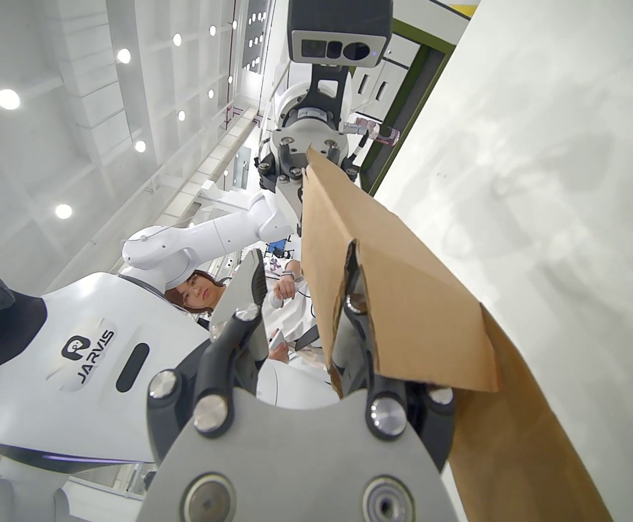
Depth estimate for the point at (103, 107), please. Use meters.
3.62m.

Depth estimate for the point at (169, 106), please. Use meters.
4.76m.

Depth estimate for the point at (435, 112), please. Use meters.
0.43m.

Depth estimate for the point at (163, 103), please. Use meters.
4.58m.

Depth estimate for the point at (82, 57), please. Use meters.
3.06m.

